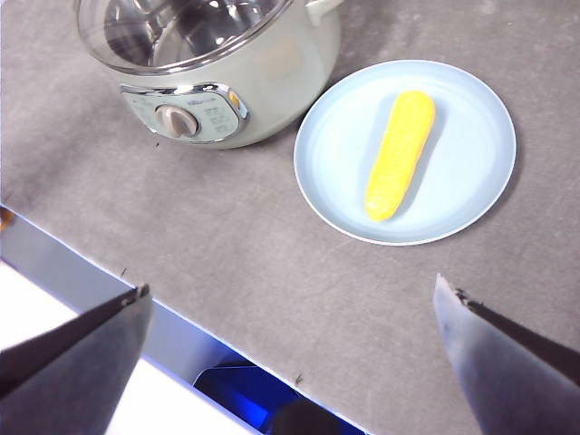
Which answer, left or right, is the mistaken side of the gripper where the yellow corn sits in the camera view? Answer: left
The arm sets a ruler down so it separates the yellow corn from the sage-green steamer. Which side of the ruler is the sage-green steamer on in the image, left or right? Answer: left
Compared with the sage-green steamer, does the yellow corn have more room between it and the photo's bottom edge? Answer: no
